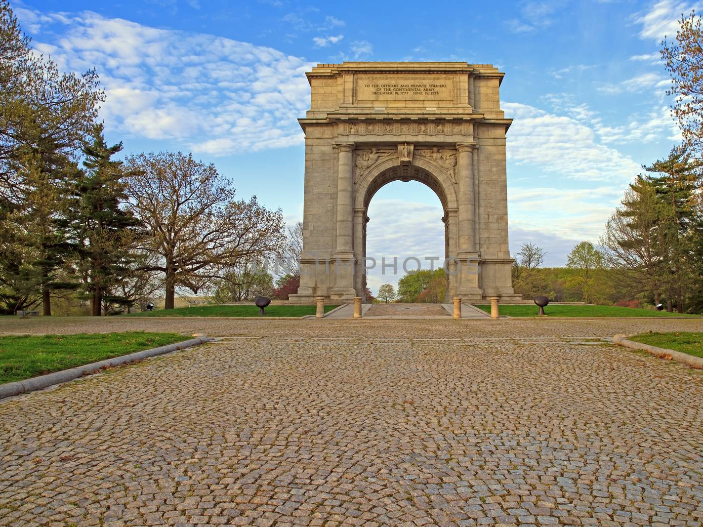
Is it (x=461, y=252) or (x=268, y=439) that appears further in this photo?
(x=461, y=252)

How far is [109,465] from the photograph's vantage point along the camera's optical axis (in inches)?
148

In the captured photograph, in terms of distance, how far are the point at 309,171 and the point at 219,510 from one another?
30.8 metres

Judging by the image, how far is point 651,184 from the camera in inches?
1604

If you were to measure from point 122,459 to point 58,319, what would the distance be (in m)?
22.4

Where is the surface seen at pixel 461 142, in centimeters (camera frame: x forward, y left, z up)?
(3158, -699, 770)

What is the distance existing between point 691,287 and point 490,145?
1832 centimetres

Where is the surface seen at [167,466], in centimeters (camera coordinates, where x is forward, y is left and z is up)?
(372, 136, -150)

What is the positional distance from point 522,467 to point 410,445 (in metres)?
0.93

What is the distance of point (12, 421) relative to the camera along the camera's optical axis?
5.04 m

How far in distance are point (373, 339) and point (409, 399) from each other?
22.4 ft

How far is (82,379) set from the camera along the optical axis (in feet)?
24.1

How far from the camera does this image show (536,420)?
501 centimetres

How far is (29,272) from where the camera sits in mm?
29513

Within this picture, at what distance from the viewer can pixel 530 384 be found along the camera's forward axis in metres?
6.82

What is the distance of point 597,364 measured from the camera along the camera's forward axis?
853 centimetres

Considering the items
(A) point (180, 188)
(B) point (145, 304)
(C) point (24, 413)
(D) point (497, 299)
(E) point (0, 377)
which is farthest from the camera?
(B) point (145, 304)

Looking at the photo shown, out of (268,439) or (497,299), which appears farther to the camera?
(497,299)

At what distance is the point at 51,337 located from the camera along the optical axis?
12.0 metres

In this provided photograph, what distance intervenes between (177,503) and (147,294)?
33.3 m

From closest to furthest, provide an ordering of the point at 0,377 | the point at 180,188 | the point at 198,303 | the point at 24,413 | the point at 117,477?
the point at 117,477
the point at 24,413
the point at 0,377
the point at 180,188
the point at 198,303

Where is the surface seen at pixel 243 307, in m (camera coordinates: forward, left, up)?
(26.91, 5.77, -2.37)

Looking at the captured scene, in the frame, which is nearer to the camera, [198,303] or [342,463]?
[342,463]
